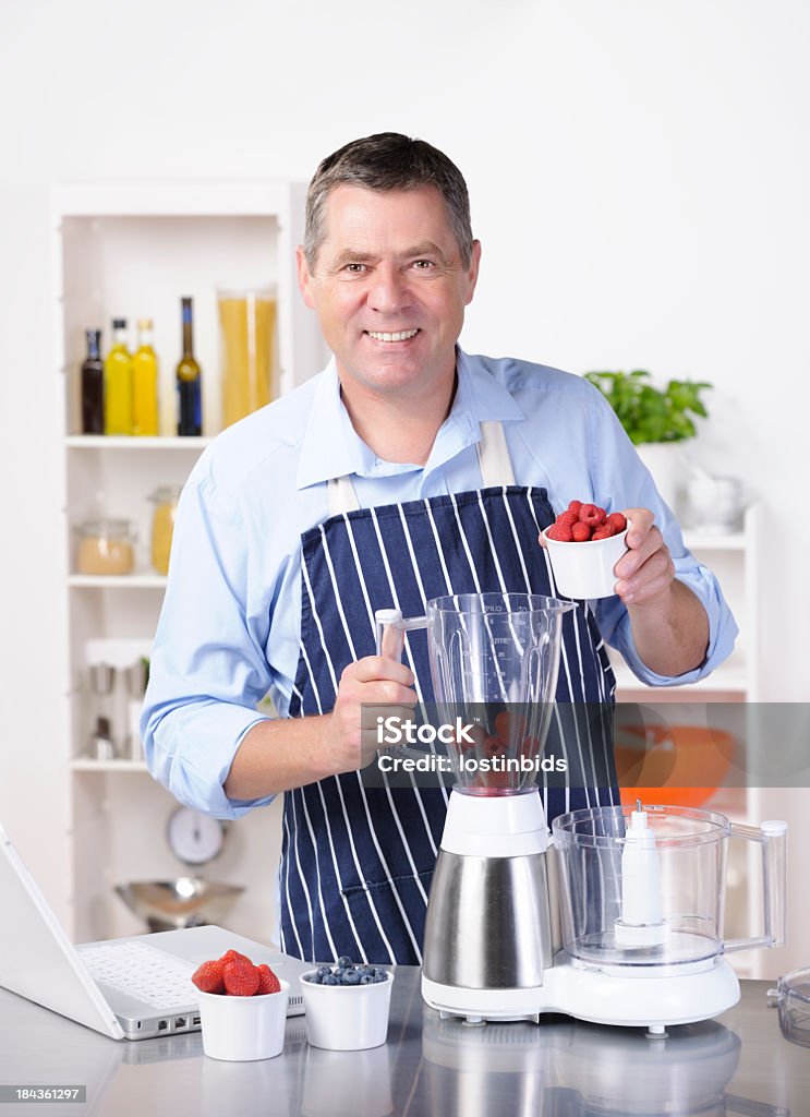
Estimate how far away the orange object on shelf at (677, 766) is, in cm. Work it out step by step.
Edge pixels: (619, 766), (731, 766)
Physical size ≈ 27.6 cm
Size in the image = 731 − 619 = 112 px
Focal length ≈ 1420 px
Depth = focal length × physical size / size in the image = 1420 × 27.6 / 112 = 349.9 cm
